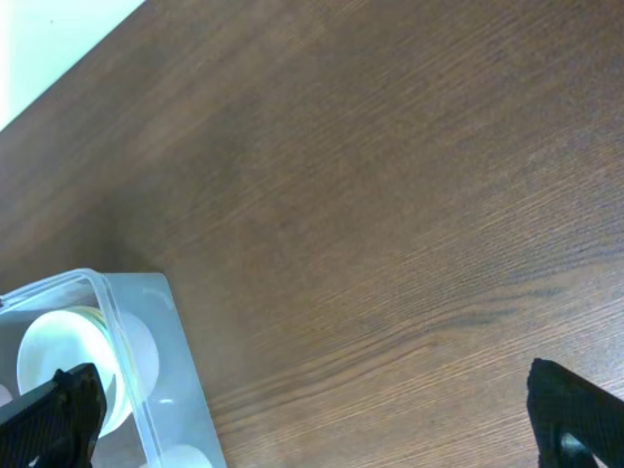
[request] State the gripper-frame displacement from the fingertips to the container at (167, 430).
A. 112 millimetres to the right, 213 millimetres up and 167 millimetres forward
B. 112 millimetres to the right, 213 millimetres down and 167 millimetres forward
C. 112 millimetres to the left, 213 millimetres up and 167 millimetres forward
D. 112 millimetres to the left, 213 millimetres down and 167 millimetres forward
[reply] D
